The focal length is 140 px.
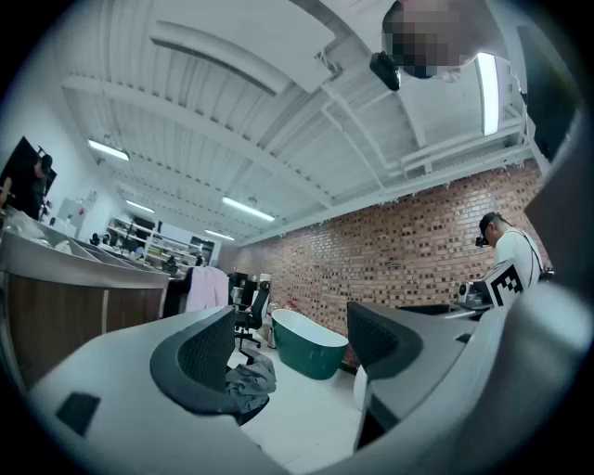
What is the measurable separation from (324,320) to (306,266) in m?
1.074

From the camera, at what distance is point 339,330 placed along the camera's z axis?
1788 millimetres

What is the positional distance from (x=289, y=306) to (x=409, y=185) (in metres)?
2.852

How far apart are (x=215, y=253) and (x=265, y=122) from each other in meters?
5.441

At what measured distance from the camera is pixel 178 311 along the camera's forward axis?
24.99 inches

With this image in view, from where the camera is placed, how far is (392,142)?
4.388 ft

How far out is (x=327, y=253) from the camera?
2.478 metres

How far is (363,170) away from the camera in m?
1.937

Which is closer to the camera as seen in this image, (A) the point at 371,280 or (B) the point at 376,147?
(B) the point at 376,147

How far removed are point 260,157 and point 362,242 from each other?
1989mm

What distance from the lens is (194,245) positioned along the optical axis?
498.6cm

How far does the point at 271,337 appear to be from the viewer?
2.104 m

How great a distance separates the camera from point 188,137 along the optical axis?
5.304 feet

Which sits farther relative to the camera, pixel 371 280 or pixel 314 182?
pixel 314 182

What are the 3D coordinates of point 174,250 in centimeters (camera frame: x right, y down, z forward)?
(-466.7, 58.4, 441.0)

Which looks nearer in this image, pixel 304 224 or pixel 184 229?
pixel 304 224

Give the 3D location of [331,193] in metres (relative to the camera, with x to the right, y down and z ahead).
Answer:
(0.726, -0.838, 2.641)
